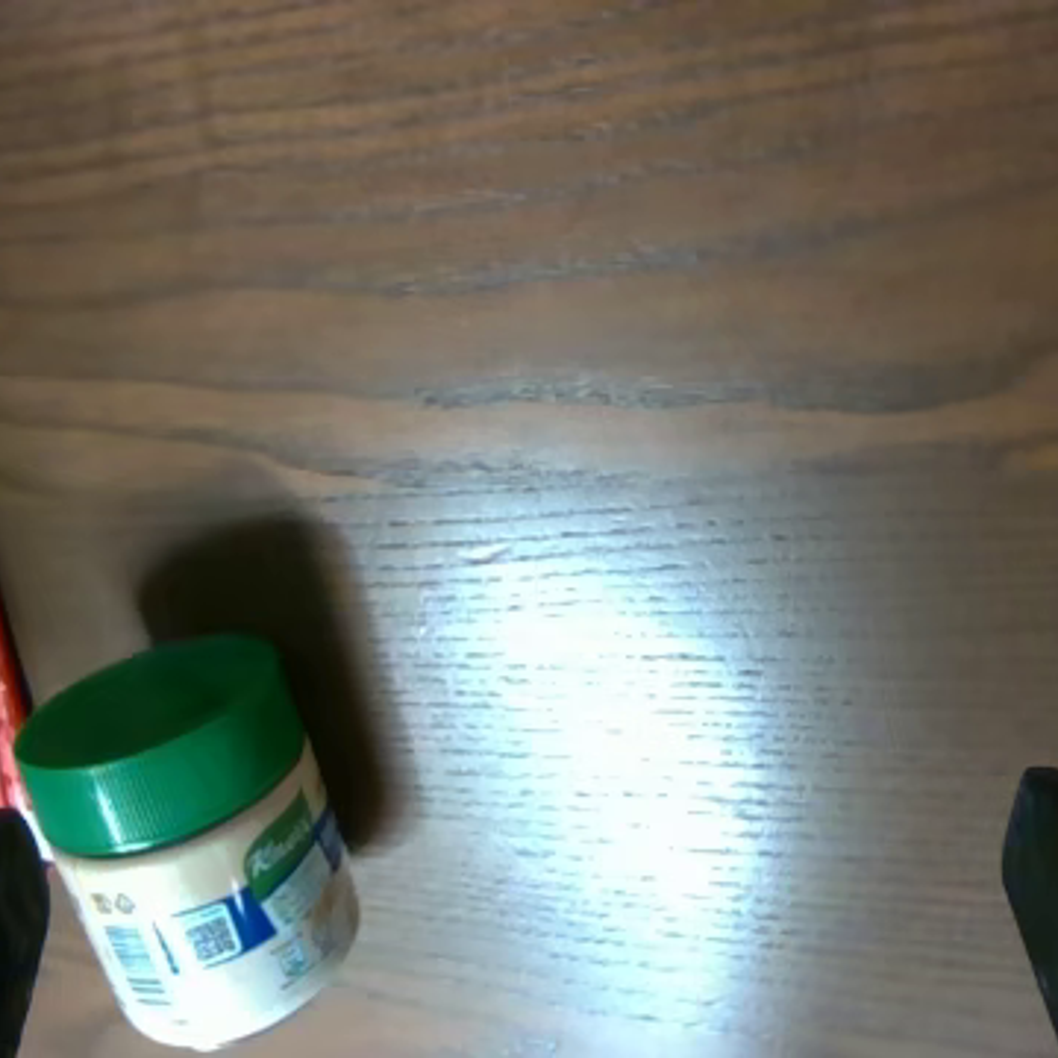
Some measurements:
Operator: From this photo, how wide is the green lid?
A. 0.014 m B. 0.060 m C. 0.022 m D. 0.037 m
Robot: B
